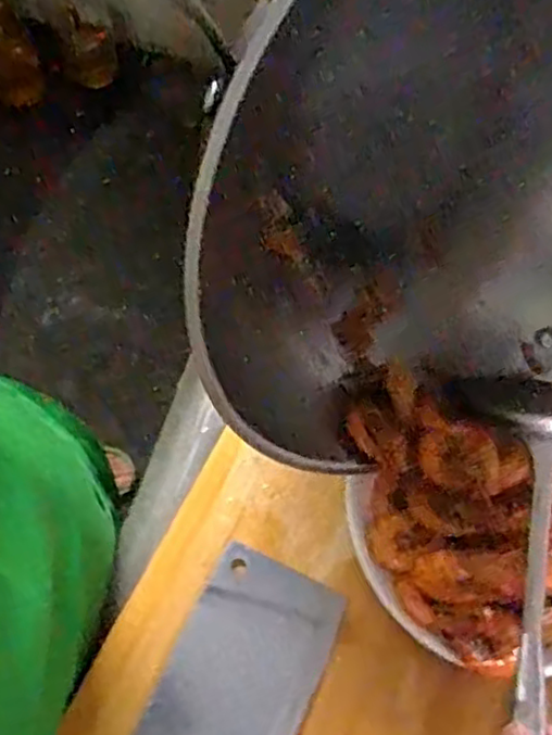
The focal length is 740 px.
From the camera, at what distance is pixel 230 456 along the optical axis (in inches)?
19.94

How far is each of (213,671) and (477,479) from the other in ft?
0.682

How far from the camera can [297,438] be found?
1.559 feet

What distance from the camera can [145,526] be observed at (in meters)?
0.509

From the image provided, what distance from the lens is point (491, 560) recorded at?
458 mm

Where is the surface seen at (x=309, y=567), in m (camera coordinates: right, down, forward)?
(0.022, 0.141, 0.504)

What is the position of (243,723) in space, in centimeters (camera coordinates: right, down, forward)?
(-2.1, 22.6, 44.8)

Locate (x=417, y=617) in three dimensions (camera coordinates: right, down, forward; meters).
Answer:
(0.088, 0.160, 0.462)

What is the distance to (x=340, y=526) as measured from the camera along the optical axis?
51.0 cm

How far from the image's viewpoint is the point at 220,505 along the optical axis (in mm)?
502

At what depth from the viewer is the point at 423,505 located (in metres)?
0.476

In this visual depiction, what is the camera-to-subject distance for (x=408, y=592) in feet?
1.529

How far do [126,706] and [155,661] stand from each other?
3.2cm

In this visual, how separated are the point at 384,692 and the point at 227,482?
0.173m

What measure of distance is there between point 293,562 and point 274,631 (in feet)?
0.169

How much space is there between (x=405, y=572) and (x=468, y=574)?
3.8cm

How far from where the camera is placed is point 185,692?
0.453 metres

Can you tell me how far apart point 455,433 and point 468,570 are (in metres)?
0.085
